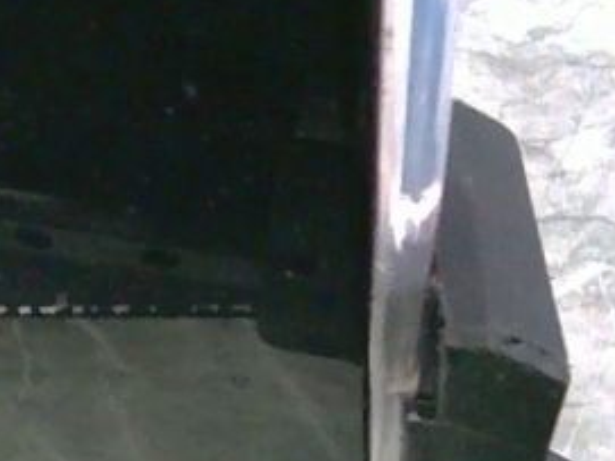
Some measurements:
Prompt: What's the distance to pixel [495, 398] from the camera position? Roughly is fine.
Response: The camera sees pixel [495, 398] at a depth of 9 centimeters.

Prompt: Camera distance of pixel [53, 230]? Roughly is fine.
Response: Pixel [53, 230] appears at a camera distance of 7 centimeters.

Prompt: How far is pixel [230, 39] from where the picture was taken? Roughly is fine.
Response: Seen from the camera, pixel [230, 39] lies at a depth of 6 centimeters.

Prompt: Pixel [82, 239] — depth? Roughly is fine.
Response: In camera coordinates, pixel [82, 239] has a depth of 7 centimeters.

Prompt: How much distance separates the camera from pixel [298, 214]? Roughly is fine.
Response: Seen from the camera, pixel [298, 214] lies at a depth of 7 centimeters.

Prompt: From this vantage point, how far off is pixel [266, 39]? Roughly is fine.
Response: The photo places pixel [266, 39] at a depth of 6 centimeters.

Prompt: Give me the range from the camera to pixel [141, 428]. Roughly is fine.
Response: Pixel [141, 428] lies at roughly 9 centimeters from the camera.

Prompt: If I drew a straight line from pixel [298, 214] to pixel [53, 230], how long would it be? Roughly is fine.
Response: A straight line from pixel [298, 214] to pixel [53, 230] would be 2 centimeters long.

